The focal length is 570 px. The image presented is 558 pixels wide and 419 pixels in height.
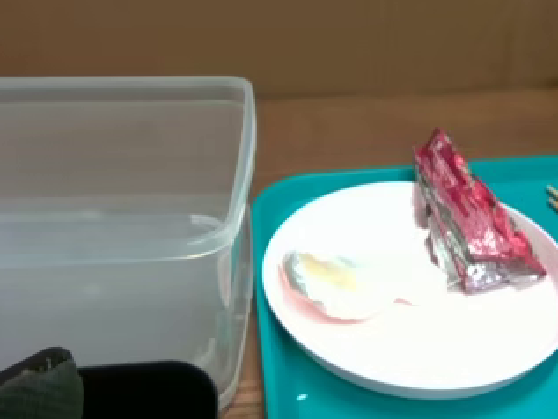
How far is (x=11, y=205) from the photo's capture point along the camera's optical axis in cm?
43.0

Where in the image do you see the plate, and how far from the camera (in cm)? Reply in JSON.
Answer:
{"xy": [418, 300], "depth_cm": 33.9}

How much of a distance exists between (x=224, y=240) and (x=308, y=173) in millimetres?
251

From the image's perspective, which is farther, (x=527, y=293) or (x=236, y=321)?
(x=527, y=293)

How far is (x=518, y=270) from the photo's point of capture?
335 millimetres

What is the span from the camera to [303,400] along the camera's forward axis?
0.292 m

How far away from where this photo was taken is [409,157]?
1.629 feet

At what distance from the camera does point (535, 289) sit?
13.19 inches

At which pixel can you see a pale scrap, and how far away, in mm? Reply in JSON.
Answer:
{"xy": [331, 282], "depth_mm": 298}

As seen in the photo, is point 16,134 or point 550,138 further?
point 550,138

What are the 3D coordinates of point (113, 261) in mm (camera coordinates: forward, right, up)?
(234, -63, -20)

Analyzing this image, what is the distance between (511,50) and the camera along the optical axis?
0.598 m

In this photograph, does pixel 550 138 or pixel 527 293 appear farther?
pixel 550 138

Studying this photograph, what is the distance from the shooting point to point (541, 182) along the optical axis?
17.57 inches

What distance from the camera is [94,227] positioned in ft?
1.382

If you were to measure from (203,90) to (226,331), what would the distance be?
0.170m

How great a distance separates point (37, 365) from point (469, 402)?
0.244 meters

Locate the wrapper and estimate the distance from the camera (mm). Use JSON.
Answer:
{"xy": [476, 220], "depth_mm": 347}

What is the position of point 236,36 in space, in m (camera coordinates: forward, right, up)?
(0.575, -0.041, 0.174)

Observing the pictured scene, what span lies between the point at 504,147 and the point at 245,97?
278mm
